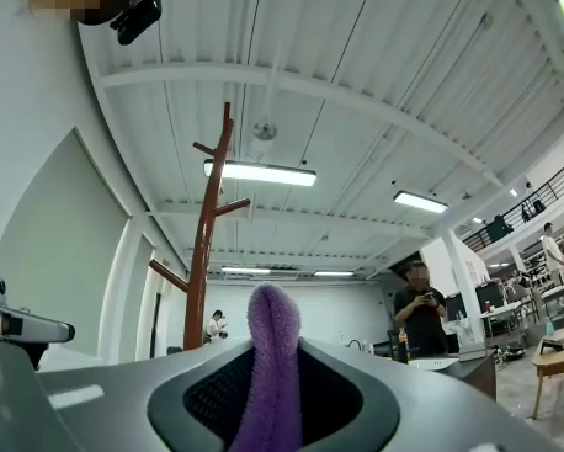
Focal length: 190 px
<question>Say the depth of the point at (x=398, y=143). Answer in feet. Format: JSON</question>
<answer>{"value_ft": 6.3}</answer>
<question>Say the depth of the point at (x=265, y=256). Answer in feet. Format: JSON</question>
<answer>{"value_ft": 13.8}</answer>
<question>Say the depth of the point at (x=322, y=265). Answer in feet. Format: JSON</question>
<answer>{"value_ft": 14.9}</answer>
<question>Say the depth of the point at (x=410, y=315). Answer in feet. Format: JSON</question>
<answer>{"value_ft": 4.5}</answer>
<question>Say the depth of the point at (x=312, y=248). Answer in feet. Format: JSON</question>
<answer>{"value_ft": 13.5}</answer>
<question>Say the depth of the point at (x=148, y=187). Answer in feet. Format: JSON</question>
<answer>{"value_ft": 7.1}</answer>
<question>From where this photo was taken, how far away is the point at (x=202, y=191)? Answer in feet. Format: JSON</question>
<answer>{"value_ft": 8.1}</answer>
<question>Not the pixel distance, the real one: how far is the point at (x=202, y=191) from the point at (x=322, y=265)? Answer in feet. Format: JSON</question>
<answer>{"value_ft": 10.9}</answer>
